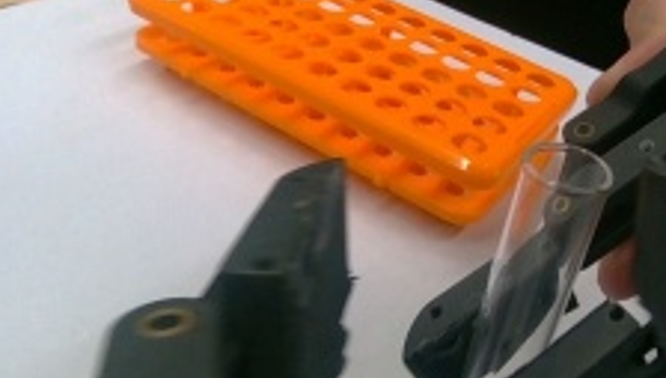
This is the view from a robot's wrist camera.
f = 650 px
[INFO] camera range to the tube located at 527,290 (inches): 4.1
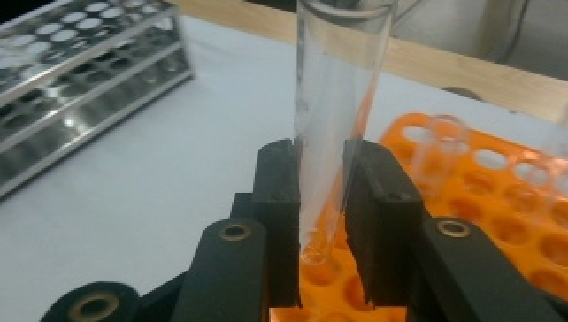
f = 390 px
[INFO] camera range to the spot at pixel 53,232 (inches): 10.6
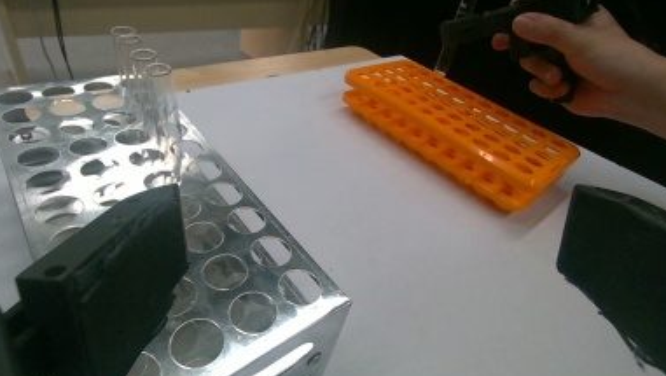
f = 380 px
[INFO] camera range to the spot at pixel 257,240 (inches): 7.2
